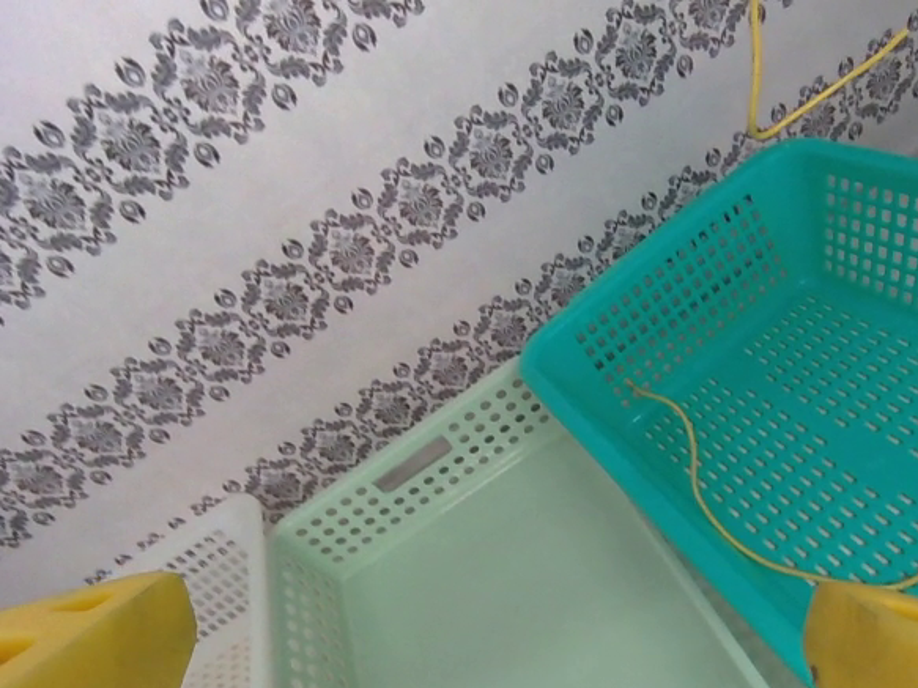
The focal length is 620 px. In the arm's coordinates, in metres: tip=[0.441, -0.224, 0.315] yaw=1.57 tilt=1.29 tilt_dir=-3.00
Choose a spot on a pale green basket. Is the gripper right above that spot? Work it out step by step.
Pale green basket: at (396, 473)
Where the gripper would land: below the image
Gap right in the image ~ -0.204 m
Gap up in the image ~ 0.256 m
Image right, in the arm's axes = (cos(yaw), sin(yaw)) = (cos(1.57), sin(1.57)) = (0.001, 1.000)
Image up, in the arm's axes = (-sin(yaw), cos(yaw)) = (-1.000, 0.001)
Move = gap right * image right + gap up * image up = -0.204 * (0.001, 1.000) + 0.256 * (-1.000, 0.001) = (-0.256, -0.204) m
Goal = tip + move = (0.441, -0.224) + (-0.256, -0.204) = (0.185, -0.428) m
Distance to move = sqrt((-0.256)**2 + (-0.204)**2) = 0.327 m
Lined up (within 0.02 m)? 0.327 >= 0.02, so no
